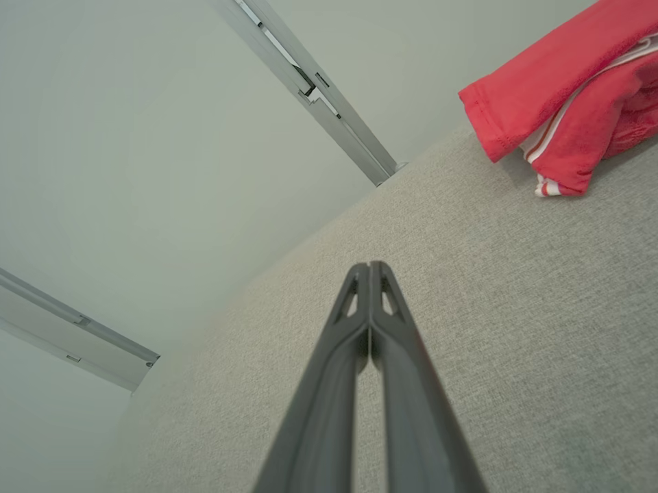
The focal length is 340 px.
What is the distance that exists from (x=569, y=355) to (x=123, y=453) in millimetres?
573

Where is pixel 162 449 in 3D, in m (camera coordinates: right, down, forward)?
(-0.190, 0.233, 0.397)

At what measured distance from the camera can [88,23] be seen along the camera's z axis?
2.092ft

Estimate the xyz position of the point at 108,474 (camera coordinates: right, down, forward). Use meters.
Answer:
(-0.307, 0.318, 0.481)

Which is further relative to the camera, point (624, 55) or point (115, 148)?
point (115, 148)

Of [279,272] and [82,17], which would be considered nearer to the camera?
[279,272]

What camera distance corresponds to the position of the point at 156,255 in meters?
0.951

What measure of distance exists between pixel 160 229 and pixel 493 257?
870mm

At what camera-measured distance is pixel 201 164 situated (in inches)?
31.27

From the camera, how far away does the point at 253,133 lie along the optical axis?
0.748m

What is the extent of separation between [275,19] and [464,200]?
0.557 metres

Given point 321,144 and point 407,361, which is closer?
point 407,361

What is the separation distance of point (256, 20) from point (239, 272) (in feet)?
2.008

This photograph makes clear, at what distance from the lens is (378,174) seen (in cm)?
78.7

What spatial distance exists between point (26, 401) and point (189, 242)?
633 millimetres

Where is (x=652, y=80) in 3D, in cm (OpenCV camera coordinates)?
(18.7, -9.6, 17.2)

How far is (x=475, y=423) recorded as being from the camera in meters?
0.169

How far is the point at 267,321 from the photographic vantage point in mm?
407

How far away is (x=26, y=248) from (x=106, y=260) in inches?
8.21

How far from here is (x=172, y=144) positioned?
76.8 cm

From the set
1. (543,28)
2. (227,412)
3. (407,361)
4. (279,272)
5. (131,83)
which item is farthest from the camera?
(131,83)

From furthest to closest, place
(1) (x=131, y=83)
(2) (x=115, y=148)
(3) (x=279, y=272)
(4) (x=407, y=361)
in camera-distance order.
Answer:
(2) (x=115, y=148), (1) (x=131, y=83), (3) (x=279, y=272), (4) (x=407, y=361)

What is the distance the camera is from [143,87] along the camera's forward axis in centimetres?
70.2
